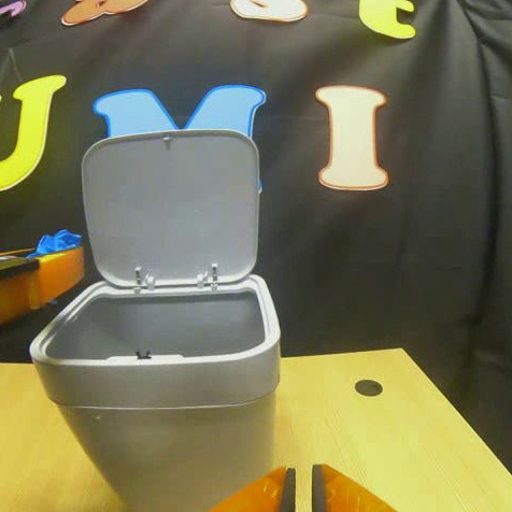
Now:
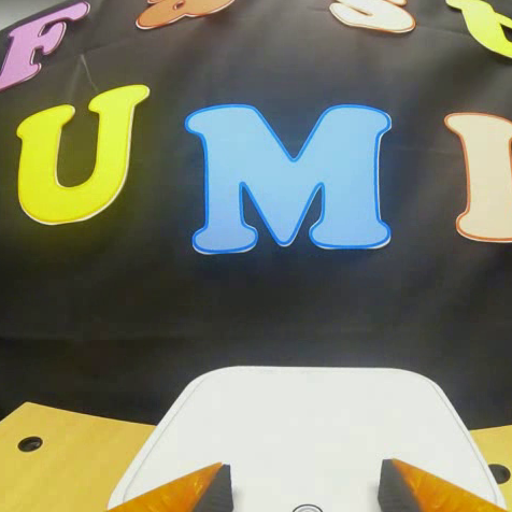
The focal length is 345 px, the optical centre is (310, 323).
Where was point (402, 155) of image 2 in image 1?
[276, 123]
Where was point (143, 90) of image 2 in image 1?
[61, 79]
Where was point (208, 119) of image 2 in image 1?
[112, 103]
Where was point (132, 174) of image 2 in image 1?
[47, 151]
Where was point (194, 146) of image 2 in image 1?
[100, 125]
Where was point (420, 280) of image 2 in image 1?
[285, 225]
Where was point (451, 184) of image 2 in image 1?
[317, 145]
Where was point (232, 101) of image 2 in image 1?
[135, 86]
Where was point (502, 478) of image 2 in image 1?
[373, 391]
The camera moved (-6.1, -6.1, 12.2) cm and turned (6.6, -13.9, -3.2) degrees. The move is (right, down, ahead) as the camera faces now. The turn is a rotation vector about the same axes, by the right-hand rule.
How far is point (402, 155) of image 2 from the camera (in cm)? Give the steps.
Match in image 1: (276, 123)
Lens distortion: too large to triangulate
Depth by eye ≈ 49.7 cm
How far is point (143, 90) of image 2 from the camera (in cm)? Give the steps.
Match in image 1: (61, 79)
Lens distortion: too large to triangulate
Depth by eye ≈ 42.7 cm
